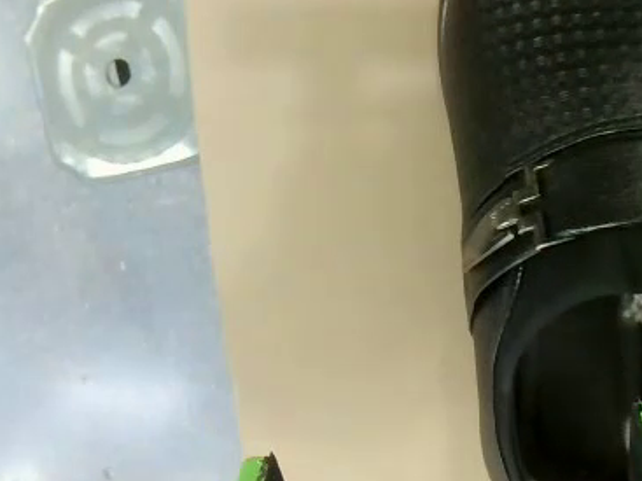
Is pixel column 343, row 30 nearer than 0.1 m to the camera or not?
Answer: No
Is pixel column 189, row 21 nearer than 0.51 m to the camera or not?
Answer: Yes
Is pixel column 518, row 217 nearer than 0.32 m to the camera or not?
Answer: Yes
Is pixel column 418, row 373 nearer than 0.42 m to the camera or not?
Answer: Yes
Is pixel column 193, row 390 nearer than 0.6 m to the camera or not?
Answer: No
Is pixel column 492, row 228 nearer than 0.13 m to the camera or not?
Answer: No
